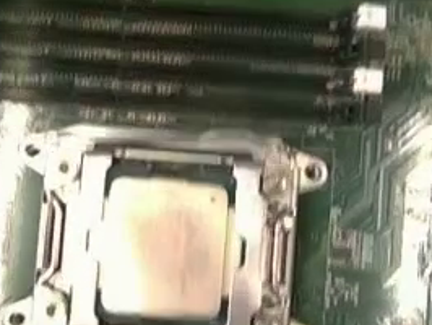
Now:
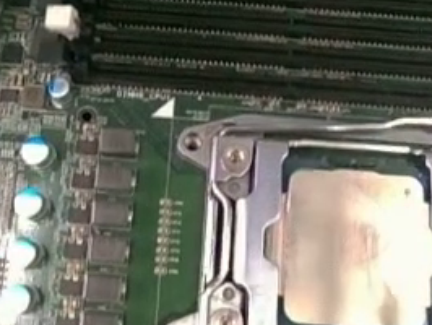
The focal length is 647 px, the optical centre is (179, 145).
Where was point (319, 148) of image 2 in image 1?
[140, 159]
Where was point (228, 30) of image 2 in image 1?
[67, 44]
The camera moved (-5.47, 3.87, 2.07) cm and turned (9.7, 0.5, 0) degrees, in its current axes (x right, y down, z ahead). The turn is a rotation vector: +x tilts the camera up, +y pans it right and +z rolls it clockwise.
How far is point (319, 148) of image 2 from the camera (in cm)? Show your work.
Match in image 1: (140, 159)
Lens distortion: small
Corrected for the turn = (140, 159) rotated by (-9.7, -0.5, 0) degrees = (134, 270)
Disparity in x = 134 - 319 = -185 px
Pixels from centre = 134 - 179 = -45 px
Depth = (focal length * move right - pixels from centre * move ahead) / disparity = (647 * (-5.47) - (-45) * 2.07) / (-185) = (-3539.09 - (-93.15)) / (-185) = -3445.94 / (-185) = 18.6 cm
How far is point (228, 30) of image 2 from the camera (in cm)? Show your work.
Match in image 1: (67, 44)
Lens distortion: small
Corrected for the turn = (67, 44) rotated by (-9.7, -0.5, 0) degrees = (63, 154)
Disparity in x = 63 - 228 = -165 px
Pixels from centre = 63 - 179 = -116 px
Depth = (focal length * move right - pixels from centre * move ahead) / disparity = (647 * (-5.47) - (-116) * 2.07) / (-165) = (-3539.09 - (-240.12)) / (-165) = -3298.97 / (-165) = 20.0 cm
